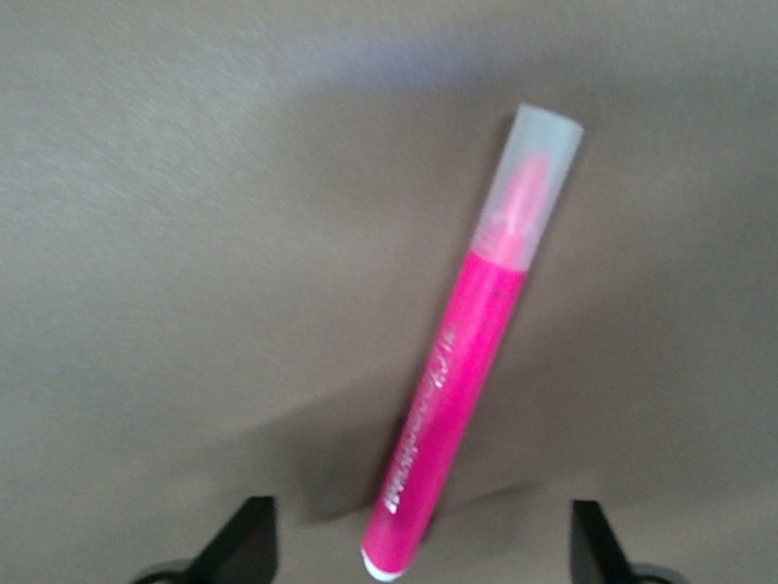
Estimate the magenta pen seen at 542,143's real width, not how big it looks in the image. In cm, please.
Approx. 1.5 centimetres.
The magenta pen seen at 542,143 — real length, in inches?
Approx. 5.2 inches.
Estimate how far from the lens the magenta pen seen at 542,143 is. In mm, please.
Approx. 131 millimetres.
